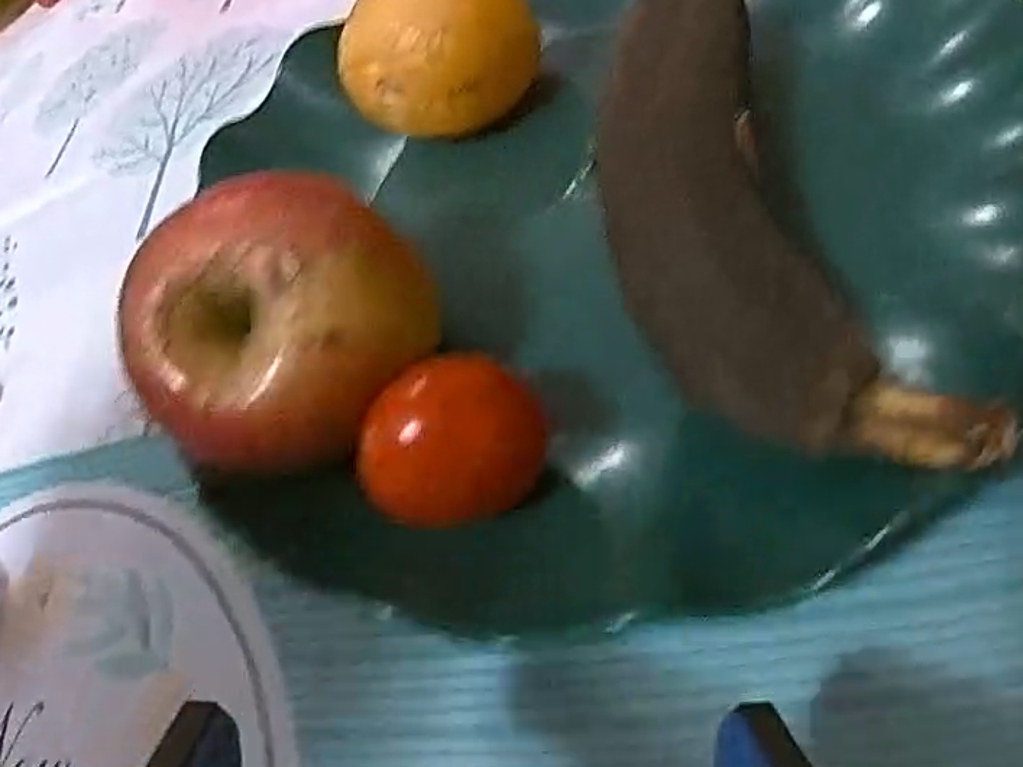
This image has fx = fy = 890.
Does nudging the red tomato seen at (453, 437) on its left side, as the camera sees it, move it closer or farther, relative to the red apple seen at (268, 307)?
farther
If someone behind the camera can't find the red apple seen at (268, 307), should I say check to the right or left of the red tomato seen at (453, 437)?
left
Hooking the green plate seen at (944, 138) and towing it rightward across the picture would take it which way, away from the centre or toward the centre?
away from the centre
